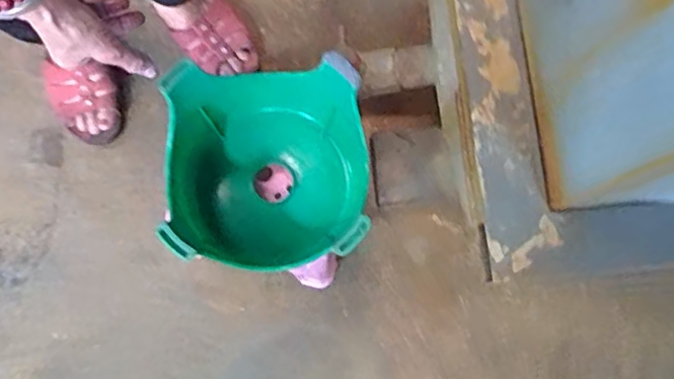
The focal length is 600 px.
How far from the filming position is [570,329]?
906 millimetres

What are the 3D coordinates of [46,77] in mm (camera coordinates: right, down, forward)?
(-436, -168, 893)

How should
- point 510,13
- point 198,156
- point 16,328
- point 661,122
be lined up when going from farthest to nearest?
point 16,328, point 198,156, point 510,13, point 661,122

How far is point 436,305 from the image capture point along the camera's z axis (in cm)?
91.1

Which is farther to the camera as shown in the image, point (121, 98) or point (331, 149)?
point (121, 98)

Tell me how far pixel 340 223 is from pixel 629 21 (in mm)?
438

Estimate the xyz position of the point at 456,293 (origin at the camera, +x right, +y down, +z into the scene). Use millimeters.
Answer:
(181, 157, 911)

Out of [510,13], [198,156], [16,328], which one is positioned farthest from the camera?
[16,328]

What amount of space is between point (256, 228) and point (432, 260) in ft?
1.001

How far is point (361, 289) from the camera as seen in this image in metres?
0.891

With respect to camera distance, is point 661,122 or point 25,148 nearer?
point 661,122

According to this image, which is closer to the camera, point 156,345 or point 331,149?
point 331,149

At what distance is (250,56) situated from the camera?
93.1cm

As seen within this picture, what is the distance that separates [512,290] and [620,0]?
0.614 meters

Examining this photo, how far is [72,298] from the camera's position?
87.2 cm

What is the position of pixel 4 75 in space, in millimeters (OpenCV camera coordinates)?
(-522, -179, 933)

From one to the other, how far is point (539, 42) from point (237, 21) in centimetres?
55.9

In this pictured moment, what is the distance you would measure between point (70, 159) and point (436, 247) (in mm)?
574

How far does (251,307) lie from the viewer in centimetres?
87.9

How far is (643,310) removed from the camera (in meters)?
0.910

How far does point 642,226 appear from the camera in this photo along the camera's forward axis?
0.534 metres

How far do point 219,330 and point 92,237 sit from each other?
0.237m

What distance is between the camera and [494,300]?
907mm
